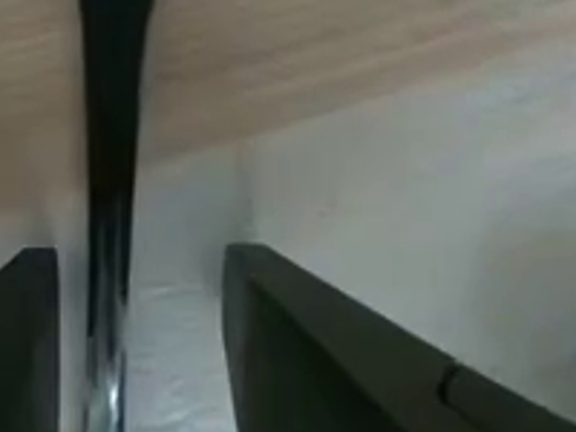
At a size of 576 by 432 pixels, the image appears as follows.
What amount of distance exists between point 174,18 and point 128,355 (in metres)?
0.043

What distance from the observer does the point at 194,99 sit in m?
0.103

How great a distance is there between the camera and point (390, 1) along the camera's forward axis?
0.103m

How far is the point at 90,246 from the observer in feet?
0.354

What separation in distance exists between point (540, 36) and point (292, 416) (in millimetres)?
51

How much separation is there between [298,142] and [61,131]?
1.06 inches

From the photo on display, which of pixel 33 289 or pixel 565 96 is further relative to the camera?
pixel 565 96

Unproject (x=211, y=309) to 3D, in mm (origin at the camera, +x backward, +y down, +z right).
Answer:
(-116, 11, -10)

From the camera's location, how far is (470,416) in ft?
0.238

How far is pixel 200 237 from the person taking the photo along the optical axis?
0.111 metres

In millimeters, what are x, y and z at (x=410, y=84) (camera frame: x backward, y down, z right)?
(-109, -15, 13)

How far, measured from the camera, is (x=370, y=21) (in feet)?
0.341

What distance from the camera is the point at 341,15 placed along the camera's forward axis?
0.103 metres

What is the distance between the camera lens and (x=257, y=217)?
0.112 m

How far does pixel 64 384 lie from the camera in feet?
0.381

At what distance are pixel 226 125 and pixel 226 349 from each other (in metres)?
0.028

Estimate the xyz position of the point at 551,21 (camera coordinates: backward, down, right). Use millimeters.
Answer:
(-109, -21, 28)

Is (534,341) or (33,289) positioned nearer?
(33,289)

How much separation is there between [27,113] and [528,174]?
59 mm

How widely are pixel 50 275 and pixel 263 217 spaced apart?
2.9 centimetres
